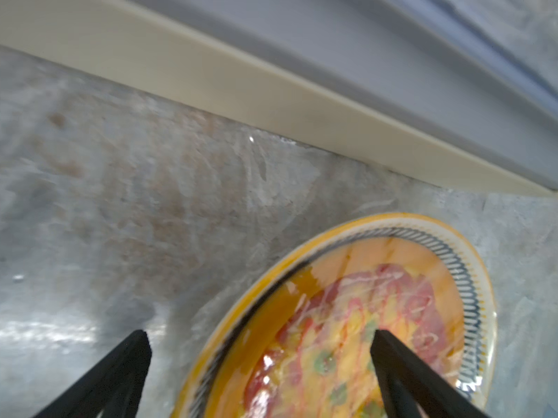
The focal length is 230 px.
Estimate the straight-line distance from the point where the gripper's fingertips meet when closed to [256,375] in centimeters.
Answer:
2.6

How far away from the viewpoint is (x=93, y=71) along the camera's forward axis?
8.5cm

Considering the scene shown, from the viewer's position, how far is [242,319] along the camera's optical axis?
0.338ft

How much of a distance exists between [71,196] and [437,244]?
19.5cm

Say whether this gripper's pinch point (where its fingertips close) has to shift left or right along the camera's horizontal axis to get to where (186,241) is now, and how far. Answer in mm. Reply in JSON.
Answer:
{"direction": "left", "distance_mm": 41}

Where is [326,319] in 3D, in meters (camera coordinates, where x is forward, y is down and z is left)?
(0.119, 0.052, -0.024)

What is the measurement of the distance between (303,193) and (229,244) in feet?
0.165

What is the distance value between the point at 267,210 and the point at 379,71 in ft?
0.256

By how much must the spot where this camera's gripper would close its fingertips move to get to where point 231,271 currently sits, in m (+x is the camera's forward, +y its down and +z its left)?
(0.030, -0.019, 0.021)

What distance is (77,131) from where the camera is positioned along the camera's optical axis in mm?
90

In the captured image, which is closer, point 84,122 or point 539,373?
point 84,122

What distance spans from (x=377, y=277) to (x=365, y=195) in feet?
0.165

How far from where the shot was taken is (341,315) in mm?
122

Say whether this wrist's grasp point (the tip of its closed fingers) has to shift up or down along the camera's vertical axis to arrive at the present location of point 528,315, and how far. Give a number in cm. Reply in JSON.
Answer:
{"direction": "down", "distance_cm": 6.1}

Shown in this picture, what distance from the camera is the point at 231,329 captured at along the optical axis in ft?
0.335

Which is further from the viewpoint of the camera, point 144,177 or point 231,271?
point 231,271

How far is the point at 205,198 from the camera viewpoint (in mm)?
115

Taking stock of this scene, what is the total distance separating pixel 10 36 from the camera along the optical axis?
0.070 m

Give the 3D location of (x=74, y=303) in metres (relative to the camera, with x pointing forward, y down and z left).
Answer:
(0.097, 0.039, 0.089)

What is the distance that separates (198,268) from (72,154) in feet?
0.231

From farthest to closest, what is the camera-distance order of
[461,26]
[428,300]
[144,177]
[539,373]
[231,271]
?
[539,373]
[428,300]
[231,271]
[144,177]
[461,26]

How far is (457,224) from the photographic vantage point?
0.203 meters

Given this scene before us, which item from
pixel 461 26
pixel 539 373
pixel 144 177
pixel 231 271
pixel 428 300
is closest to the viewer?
pixel 461 26

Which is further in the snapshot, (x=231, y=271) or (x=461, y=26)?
(x=231, y=271)

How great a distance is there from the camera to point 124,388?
0.077 meters

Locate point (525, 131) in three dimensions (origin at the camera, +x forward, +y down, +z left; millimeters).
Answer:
(106, -31, -105)

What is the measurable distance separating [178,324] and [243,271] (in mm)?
41
